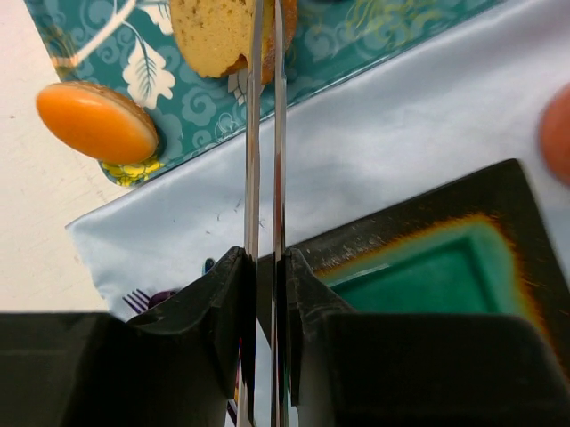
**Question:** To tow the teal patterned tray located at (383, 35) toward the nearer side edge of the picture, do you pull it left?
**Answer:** no

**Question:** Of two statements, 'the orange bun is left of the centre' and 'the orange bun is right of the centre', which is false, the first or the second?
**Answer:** the second

